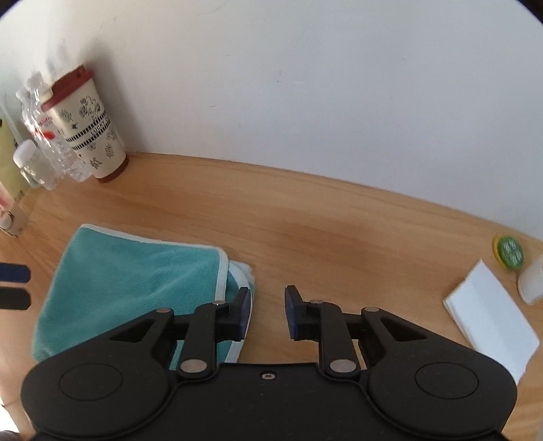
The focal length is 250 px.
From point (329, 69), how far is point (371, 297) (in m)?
0.202

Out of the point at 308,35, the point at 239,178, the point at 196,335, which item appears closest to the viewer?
the point at 196,335

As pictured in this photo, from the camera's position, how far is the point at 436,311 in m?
0.189

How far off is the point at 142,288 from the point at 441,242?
0.302 m

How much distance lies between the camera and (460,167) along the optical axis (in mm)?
202

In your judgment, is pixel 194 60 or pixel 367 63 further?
pixel 194 60

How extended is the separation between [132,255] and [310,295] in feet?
0.611

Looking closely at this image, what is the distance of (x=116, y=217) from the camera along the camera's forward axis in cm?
31.3

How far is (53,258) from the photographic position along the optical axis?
0.970 feet

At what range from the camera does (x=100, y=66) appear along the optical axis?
257 millimetres

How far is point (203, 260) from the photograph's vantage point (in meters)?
0.230

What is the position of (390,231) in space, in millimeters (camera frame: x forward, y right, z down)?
(239, 122, -4)

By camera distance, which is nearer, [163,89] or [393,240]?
[393,240]

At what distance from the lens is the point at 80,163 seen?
1.202ft

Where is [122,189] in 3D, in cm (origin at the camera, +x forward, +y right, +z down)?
(34.5, -21.8, -6.9)

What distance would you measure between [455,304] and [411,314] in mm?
44

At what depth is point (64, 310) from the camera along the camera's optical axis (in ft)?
0.693
